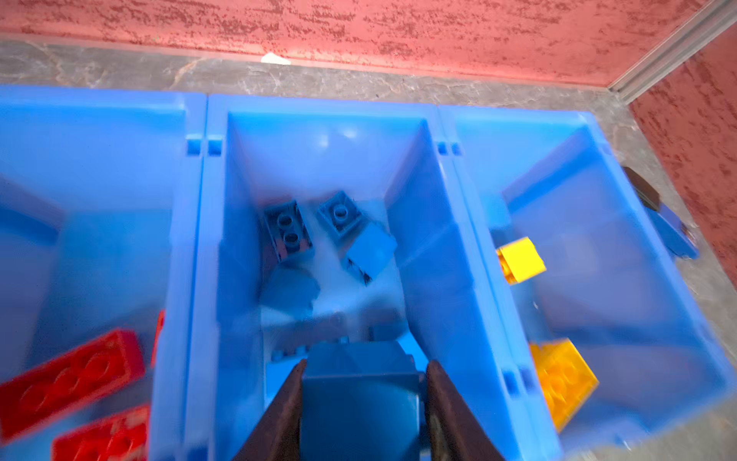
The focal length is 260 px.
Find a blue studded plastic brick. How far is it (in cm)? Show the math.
Location: (359, 398)
Opposite edges: (302, 401), (423, 401)
Size in the image = 423 − 302 = 121 px
Real size ≈ 3.8 cm
Depth = focal length × real size ÷ size in the image = 260 × 3.8 ÷ 121 = 8.2 cm
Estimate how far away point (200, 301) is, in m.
0.115
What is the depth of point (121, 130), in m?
0.152
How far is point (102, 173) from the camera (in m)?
0.177
